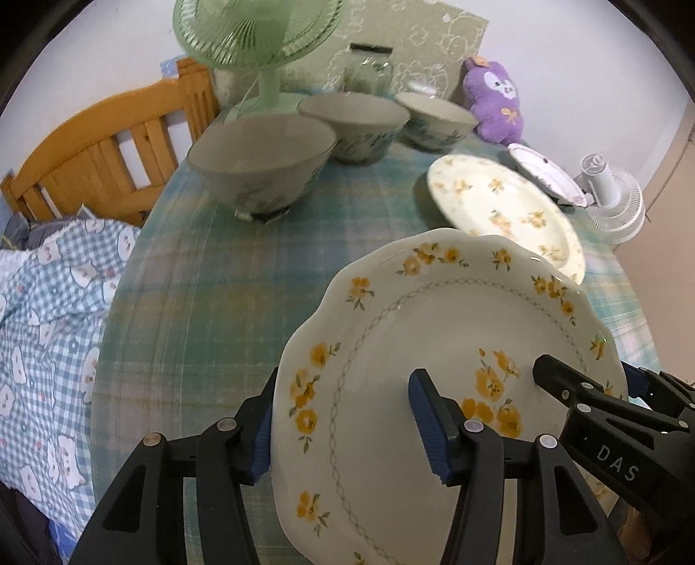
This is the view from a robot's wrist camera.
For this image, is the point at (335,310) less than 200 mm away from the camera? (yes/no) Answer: Yes
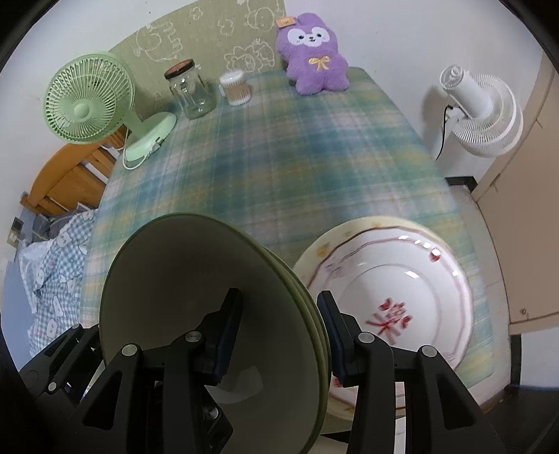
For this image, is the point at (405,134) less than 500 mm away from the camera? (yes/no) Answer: Yes
